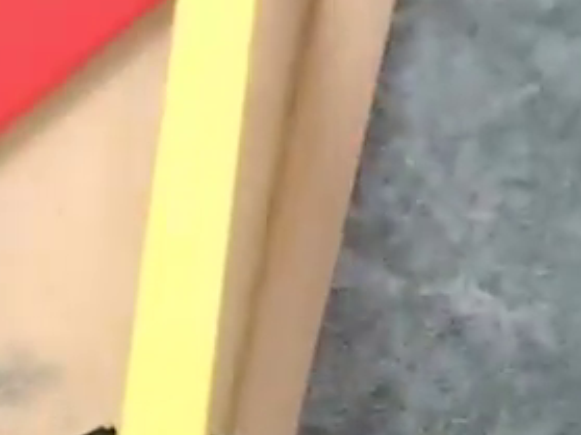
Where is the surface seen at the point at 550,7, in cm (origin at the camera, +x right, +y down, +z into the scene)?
(4.0, -3.3, 15.8)

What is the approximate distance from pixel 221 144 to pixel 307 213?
45 mm

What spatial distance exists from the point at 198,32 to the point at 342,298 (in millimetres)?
66

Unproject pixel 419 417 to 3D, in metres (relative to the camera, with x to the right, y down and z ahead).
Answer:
(0.025, 0.038, 0.182)

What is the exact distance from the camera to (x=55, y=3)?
0.140 meters

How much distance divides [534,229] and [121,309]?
0.241ft

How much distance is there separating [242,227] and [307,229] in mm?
11

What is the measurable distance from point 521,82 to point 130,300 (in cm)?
7.4

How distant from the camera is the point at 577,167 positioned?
16.8 centimetres

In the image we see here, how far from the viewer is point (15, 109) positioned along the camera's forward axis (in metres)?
0.144

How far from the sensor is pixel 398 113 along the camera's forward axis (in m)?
0.160

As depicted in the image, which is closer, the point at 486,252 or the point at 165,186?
the point at 165,186

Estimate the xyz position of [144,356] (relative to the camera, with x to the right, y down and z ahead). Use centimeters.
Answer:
(-1.8, 1.7, 11.4)

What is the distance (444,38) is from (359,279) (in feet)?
0.140

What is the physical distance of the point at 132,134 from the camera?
15.4 centimetres

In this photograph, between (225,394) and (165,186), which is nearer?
(165,186)

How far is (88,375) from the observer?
16.7cm

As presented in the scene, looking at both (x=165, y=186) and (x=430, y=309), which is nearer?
(x=165, y=186)

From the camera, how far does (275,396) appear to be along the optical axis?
0.559 ft

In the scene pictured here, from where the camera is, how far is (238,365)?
6.67 inches

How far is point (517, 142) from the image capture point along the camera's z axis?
16.5cm
